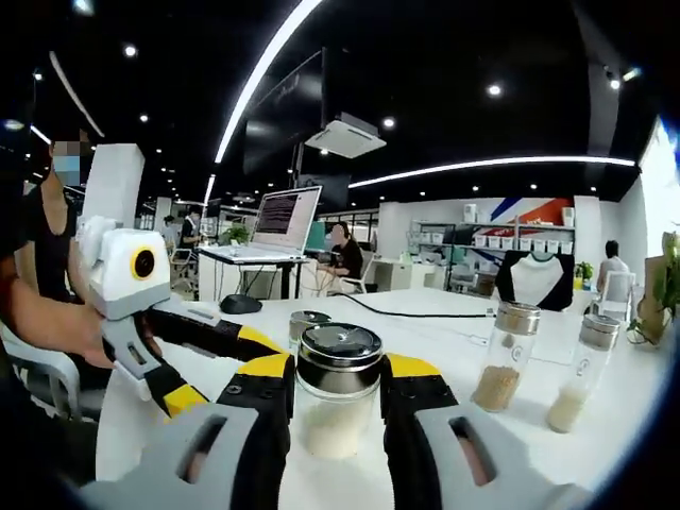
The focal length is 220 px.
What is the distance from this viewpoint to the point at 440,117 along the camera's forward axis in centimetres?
253.0

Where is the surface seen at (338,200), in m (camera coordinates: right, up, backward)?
(0.004, 0.482, -1.951)

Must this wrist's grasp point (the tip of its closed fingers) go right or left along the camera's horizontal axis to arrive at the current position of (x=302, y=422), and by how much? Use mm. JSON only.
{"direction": "left", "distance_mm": 31}

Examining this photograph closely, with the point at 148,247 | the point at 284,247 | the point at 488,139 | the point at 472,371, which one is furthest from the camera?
the point at 488,139

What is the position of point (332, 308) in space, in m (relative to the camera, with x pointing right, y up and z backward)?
(-0.016, -0.143, -0.585)

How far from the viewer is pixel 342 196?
6.390 feet

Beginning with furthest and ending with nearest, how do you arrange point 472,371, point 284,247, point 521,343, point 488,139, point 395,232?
1. point 395,232
2. point 488,139
3. point 284,247
4. point 472,371
5. point 521,343

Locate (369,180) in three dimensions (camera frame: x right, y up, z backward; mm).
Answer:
(701, 1675, -4819)

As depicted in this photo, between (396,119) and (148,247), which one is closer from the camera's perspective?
(148,247)

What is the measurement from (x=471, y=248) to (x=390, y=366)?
5.402 m

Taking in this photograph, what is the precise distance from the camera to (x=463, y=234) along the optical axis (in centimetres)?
332.6

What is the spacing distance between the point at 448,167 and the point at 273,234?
11.983 ft

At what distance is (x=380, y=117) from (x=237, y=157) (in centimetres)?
333.5

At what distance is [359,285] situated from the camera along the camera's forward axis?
250.3 centimetres

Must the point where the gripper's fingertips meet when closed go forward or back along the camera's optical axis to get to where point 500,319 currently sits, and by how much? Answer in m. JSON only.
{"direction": "forward", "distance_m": 0.052}

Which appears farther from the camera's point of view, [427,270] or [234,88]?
[427,270]

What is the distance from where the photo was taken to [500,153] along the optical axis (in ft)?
9.559

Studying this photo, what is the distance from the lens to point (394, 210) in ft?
18.758

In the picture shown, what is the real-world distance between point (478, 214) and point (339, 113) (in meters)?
3.919

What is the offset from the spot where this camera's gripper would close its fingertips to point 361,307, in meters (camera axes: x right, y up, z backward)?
(0.057, -0.096, -0.498)

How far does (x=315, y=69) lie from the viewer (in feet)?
1.787

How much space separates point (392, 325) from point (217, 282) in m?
1.875

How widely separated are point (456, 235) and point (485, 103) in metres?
2.206

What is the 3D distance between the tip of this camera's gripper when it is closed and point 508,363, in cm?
17.3

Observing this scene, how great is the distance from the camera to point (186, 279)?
3.181 m

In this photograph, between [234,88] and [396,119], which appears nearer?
[234,88]

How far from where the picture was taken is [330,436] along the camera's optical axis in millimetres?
95
